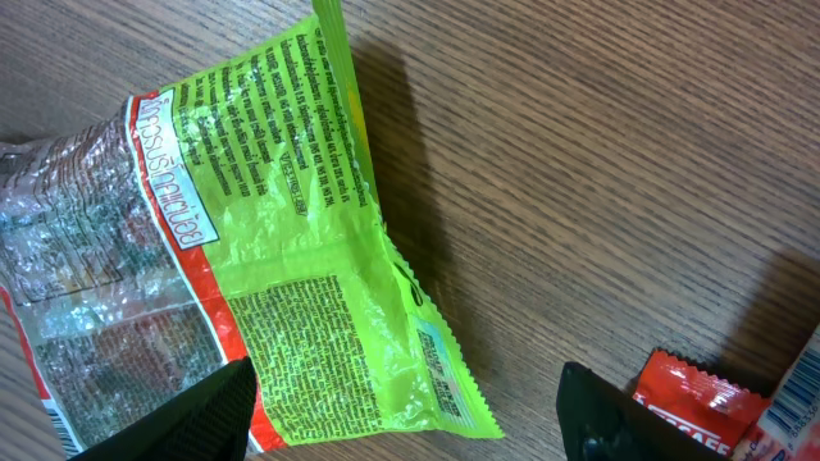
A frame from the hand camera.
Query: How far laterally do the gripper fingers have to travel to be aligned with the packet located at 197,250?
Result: 63mm left to line up with the packet located at 197,250.
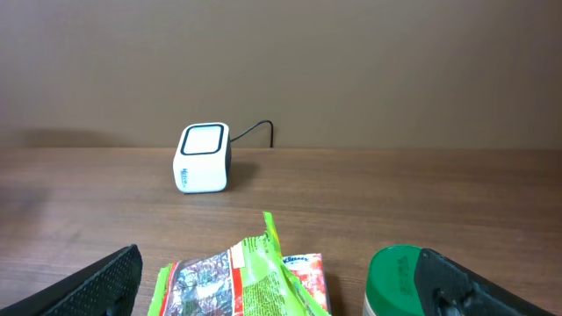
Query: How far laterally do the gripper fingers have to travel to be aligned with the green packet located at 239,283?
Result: 38mm left to line up with the green packet located at 239,283.
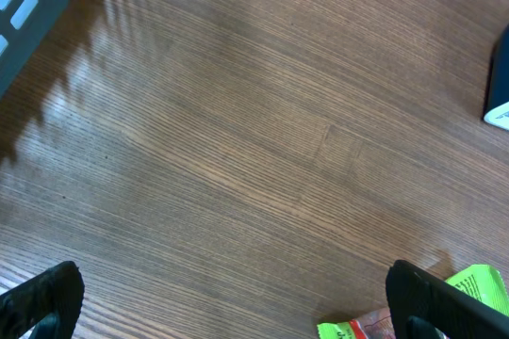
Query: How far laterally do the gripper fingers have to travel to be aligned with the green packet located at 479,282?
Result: 232mm right to line up with the green packet located at 479,282.
